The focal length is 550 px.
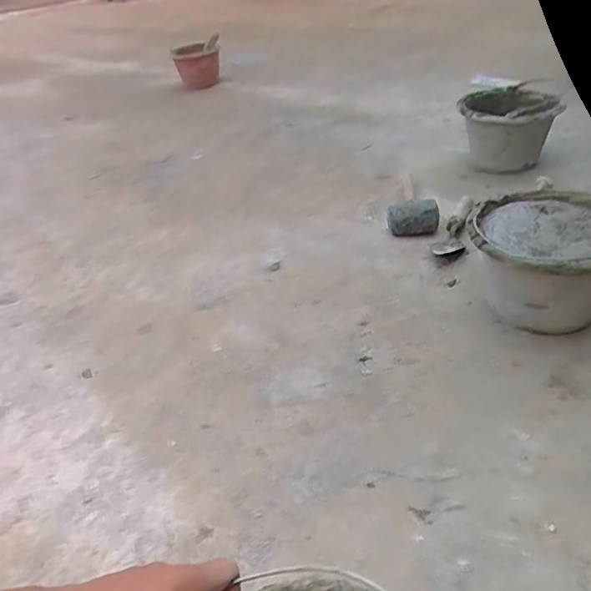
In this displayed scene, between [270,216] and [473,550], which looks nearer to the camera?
[473,550]

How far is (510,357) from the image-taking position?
836 mm

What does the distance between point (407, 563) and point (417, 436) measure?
0.168 m

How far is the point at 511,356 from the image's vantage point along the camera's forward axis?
2.752ft

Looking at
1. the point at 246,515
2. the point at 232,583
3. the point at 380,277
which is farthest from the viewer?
the point at 380,277

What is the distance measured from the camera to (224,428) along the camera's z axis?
0.762m

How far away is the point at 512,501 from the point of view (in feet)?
2.094

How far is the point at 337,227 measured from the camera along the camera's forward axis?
4.135ft

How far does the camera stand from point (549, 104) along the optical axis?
1.287 meters

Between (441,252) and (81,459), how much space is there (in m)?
0.721

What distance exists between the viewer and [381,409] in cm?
76.8

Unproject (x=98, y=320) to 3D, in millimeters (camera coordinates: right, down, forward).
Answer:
(-367, 47, 1018)

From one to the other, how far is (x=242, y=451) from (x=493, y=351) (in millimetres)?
416

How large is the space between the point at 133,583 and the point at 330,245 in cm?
90.8

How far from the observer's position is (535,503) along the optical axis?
0.633 metres

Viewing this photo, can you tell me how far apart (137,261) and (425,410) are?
726 millimetres

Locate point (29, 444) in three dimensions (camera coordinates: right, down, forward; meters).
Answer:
(-0.374, 0.210, 0.771)

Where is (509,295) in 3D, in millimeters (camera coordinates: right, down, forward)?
(340, 1, 870)

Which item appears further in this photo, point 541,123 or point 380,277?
point 541,123

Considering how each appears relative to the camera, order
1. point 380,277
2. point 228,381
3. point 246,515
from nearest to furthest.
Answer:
point 246,515, point 228,381, point 380,277

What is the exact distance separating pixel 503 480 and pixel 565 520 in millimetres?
75

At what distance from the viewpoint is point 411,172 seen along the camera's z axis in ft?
4.664

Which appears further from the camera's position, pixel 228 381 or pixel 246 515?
pixel 228 381
